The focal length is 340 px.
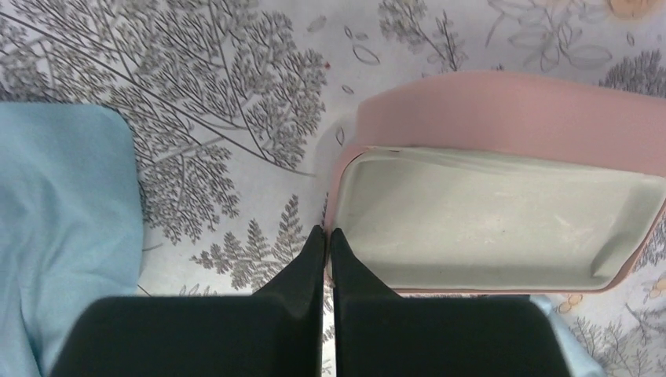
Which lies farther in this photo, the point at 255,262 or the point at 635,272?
the point at 635,272

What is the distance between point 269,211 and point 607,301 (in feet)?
0.703

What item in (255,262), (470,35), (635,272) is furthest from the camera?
(635,272)

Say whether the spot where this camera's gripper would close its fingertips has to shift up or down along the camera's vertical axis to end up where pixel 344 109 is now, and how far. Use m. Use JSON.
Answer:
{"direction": "up", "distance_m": 0.051}

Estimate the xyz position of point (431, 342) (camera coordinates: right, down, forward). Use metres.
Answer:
(0.009, 0.014, 0.031)

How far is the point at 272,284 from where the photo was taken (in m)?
0.087

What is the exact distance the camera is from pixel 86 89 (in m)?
0.116

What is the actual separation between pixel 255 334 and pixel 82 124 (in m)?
0.124

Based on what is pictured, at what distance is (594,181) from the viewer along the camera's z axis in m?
0.161

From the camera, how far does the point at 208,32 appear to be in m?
0.115

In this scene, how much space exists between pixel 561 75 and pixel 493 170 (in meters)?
0.048

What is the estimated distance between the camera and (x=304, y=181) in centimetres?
14.2

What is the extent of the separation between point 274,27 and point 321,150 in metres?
0.048

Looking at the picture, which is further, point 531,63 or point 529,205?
point 529,205

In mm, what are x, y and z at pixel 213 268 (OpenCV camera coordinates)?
(-55, 34, 152)

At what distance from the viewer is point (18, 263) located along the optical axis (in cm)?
13.1

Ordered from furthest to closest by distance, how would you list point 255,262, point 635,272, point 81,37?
point 635,272 > point 255,262 > point 81,37

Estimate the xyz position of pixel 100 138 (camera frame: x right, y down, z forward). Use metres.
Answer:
(-0.084, -0.019, 0.120)

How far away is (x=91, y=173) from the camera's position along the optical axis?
122 mm

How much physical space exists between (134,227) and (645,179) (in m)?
0.233

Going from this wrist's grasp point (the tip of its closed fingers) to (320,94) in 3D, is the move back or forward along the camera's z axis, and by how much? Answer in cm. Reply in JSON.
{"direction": "back", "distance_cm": 2.0}

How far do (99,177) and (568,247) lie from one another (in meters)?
0.219

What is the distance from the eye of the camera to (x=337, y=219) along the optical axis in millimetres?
144

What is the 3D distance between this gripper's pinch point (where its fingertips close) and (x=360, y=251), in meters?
0.020

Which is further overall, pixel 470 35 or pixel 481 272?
pixel 481 272

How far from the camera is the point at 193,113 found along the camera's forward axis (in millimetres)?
124

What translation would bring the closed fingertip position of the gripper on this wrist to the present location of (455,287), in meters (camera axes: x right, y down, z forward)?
(0.063, 0.029, 0.019)
